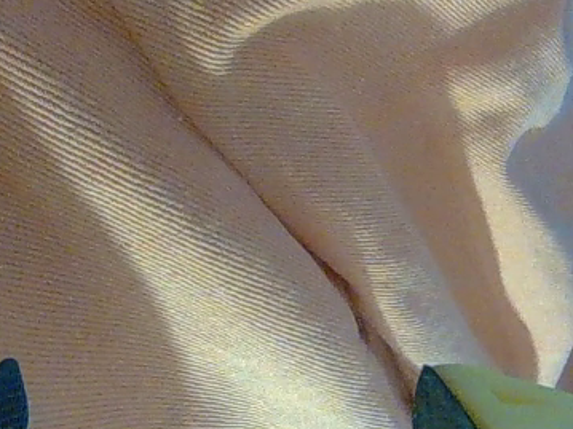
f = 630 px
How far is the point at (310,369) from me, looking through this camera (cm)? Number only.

17.9

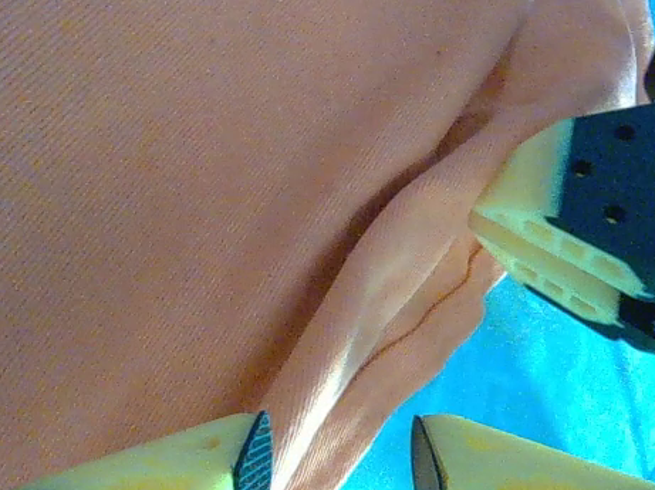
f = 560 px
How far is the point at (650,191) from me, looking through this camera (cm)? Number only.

15.9

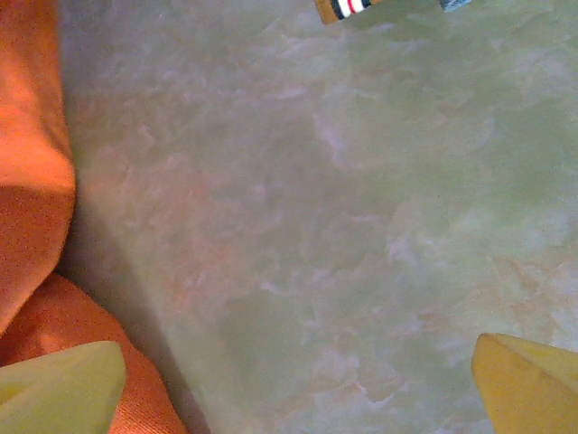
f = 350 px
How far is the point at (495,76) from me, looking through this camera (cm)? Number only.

19.1

